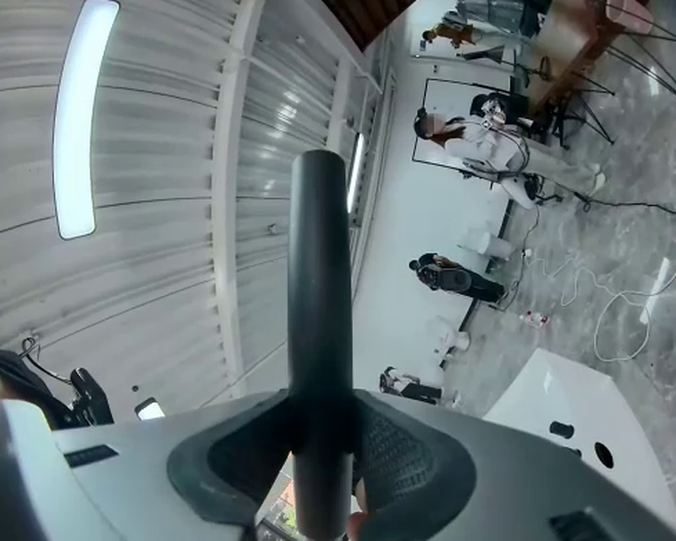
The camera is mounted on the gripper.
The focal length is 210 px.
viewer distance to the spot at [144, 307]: 1.18 m
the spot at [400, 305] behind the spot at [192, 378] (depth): 2.63 m
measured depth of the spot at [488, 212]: 3.26 m
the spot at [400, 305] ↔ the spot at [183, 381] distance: 3.99 m
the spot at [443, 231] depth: 3.69 m
